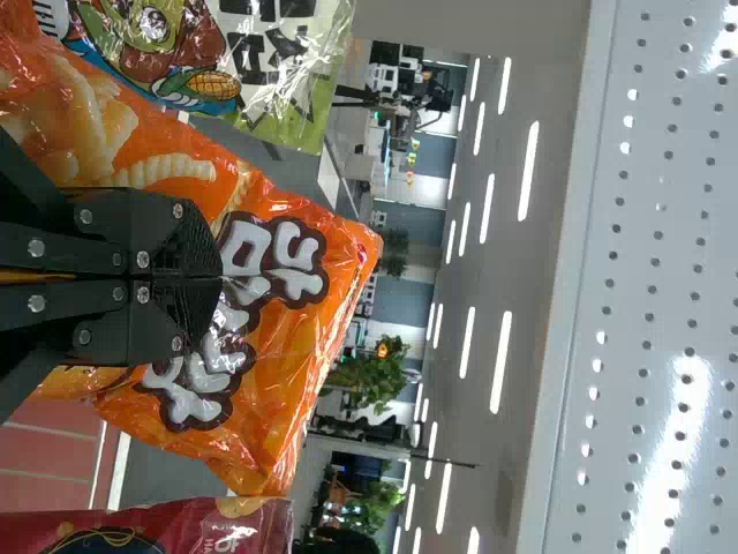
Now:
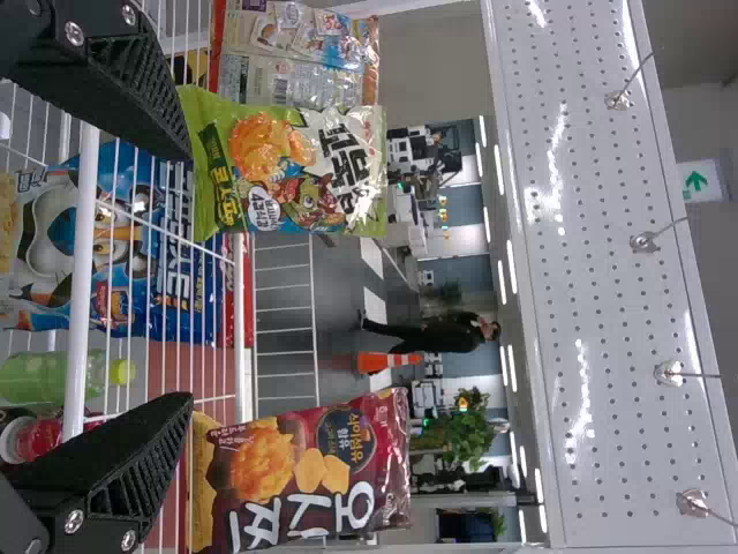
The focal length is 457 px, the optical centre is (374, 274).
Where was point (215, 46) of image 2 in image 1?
out of view
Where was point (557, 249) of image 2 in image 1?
[639, 267]
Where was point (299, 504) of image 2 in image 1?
out of view
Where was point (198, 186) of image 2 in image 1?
out of view
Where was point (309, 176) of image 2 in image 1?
out of view
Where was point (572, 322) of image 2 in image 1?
[628, 412]
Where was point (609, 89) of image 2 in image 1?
out of view
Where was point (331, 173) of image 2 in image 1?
out of view
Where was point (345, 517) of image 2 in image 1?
out of view
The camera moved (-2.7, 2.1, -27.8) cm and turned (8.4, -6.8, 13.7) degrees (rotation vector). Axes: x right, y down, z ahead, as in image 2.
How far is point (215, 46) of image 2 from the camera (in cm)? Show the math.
In image 1: out of view, so can't triangulate
Depth by eye ~ 57.0 cm
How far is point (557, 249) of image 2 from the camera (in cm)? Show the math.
In image 1: (639, 267)
Lens distortion: small
With the camera's turn undone = (639, 267) rotated by (-8.4, 6.8, -13.7) degrees = (714, 261)
Shift in x = 714 - 557 = 157 px
Pixels from centre = 714 - 374 = 340 px
Depth = (focal length * move right - pixels from centre * move ahead) / shift = (457 * (-2.7) - 340 * (-27.8)) / 157 = (-1233.9 - (-9452)) / 157 = 8218.1 / 157 = 52.3 cm
